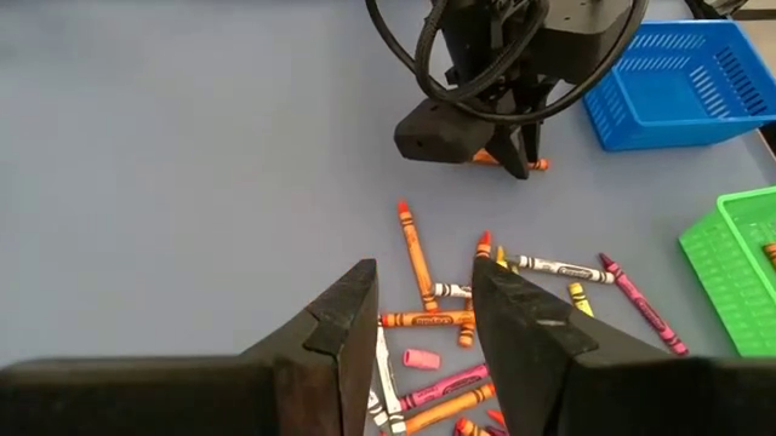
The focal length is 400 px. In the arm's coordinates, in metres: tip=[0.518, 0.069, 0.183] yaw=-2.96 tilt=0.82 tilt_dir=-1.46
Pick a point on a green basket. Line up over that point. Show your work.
Green basket: pixel (723, 242)
Going straight down, the gripper lands at: (381, 359)
Gap right in the picture ~ 0.251 m
Gap up in the picture ~ 0.081 m
Picture right, in the arm's axes = (cos(yaw), sin(yaw)) = (cos(-2.96), sin(-2.96)) = (-0.984, -0.181)
Picture up, in the arm's axes = (-sin(yaw), cos(yaw)) = (0.181, -0.984)
Move = gap right * picture right + gap up * picture up = 0.251 * (-0.984, -0.181) + 0.081 * (0.181, -0.984) = (-0.232, -0.125) m
Goal = tip + move = (0.518, 0.069) + (-0.232, -0.125) = (0.286, -0.056) m
Distance to move = sqrt((-0.232)**2 + (-0.125)**2) = 0.264 m
Lined up to begin with (within 0.02 m)? 0.264 >= 0.02, so no
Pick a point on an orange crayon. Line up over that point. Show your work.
Orange crayon: pixel (405, 216)
Going straight down, the gripper lands at: (381, 359)
Gap right in the picture ~ 0.017 m
Gap up in the picture ~ 0.107 m
Picture right, in the arm's axes = (cos(yaw), sin(yaw)) = (cos(-2.96), sin(-2.96)) = (-0.984, -0.181)
Picture up, in the arm's axes = (-sin(yaw), cos(yaw)) = (0.181, -0.984)
Move = gap right * picture right + gap up * picture up = 0.017 * (-0.984, -0.181) + 0.107 * (0.181, -0.984) = (0.003, -0.108) m
Goal = tip + move = (0.518, 0.069) + (0.003, -0.108) = (0.521, -0.039) m
Distance to move = sqrt(0.003**2 + (-0.108)**2) = 0.108 m
Lined up to begin with (within 0.02 m)? 0.108 >= 0.02, so no
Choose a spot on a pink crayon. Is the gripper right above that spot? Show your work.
Pink crayon: pixel (623, 282)
Going straight down, the gripper lands at: (381, 359)
Gap right in the picture ~ 0.191 m
Gap up in the picture ~ 0.060 m
Picture right, in the arm's axes = (cos(yaw), sin(yaw)) = (cos(-2.96), sin(-2.96)) = (-0.984, -0.181)
Picture up, in the arm's axes = (-sin(yaw), cos(yaw)) = (0.181, -0.984)
Move = gap right * picture right + gap up * picture up = 0.191 * (-0.984, -0.181) + 0.060 * (0.181, -0.984) = (-0.177, -0.094) m
Goal = tip + move = (0.518, 0.069) + (-0.177, -0.094) = (0.341, -0.025) m
Distance to move = sqrt((-0.177)**2 + (-0.094)**2) = 0.200 m
Lined up (within 0.02 m)? 0.200 >= 0.02, so no
